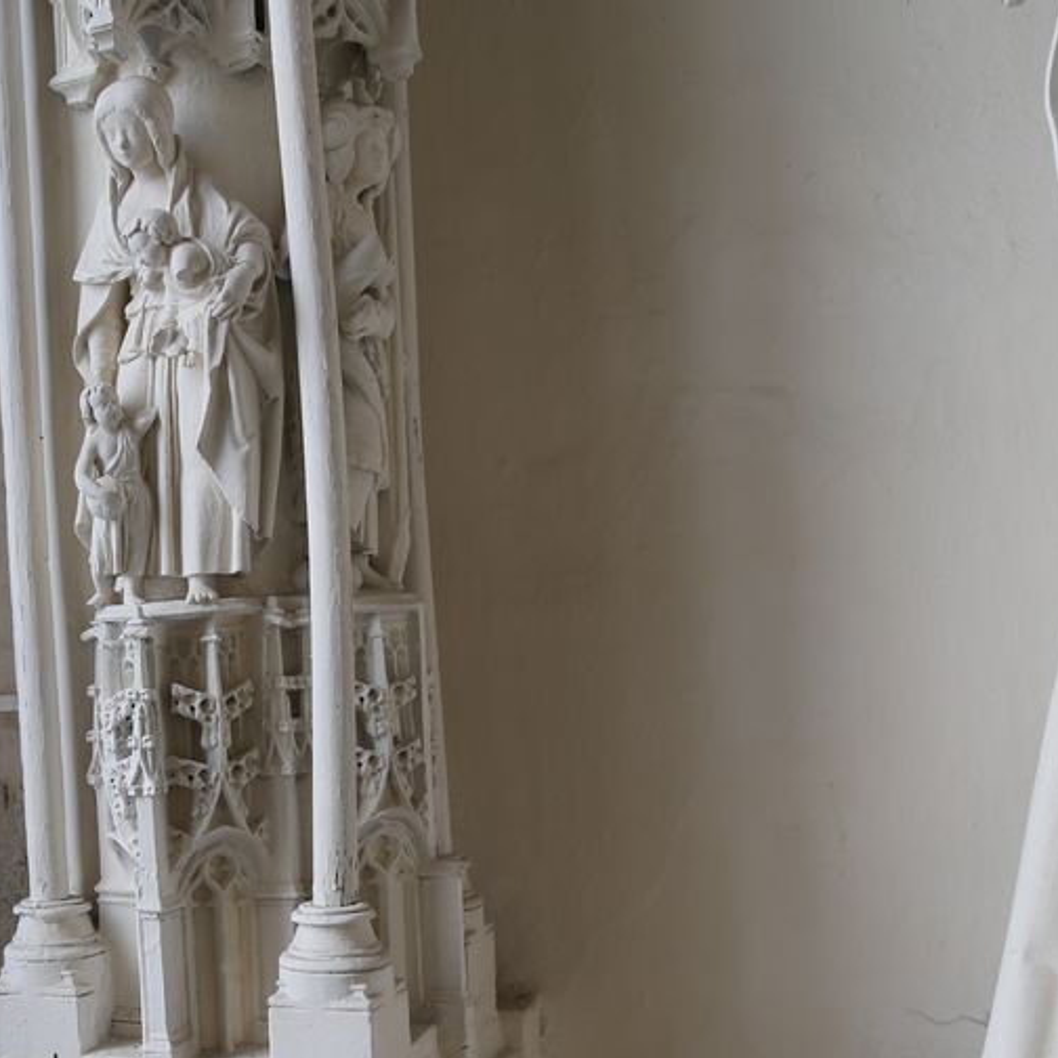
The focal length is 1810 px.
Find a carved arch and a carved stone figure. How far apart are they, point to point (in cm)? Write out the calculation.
Carved arch: at (225, 941), depth ~ 127.9 cm
Carved stone figure: at (183, 341), depth ~ 120.8 cm
Gap in the image plane ~ 41.1 cm
Depth gap = 127.9 - 120.8 = 7.1 cm
Straight-line distance = sqrt(gap in the image plane**2 + depth gap**2) = sqrt(41.1**2 + 7.1**2) = 41.7 cm
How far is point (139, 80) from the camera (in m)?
1.208
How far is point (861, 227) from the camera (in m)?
1.344
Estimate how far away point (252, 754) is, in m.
1.262
